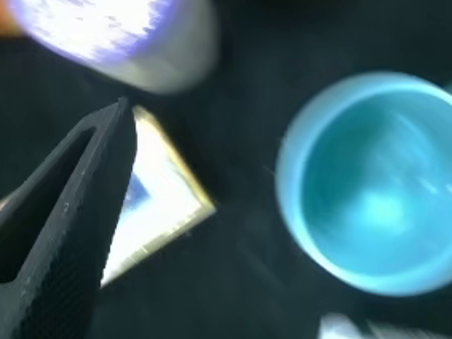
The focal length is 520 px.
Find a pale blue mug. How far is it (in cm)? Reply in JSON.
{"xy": [392, 181], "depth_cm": 22.2}
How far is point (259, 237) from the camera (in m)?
0.289
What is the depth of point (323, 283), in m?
0.289
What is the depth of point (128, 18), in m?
0.174
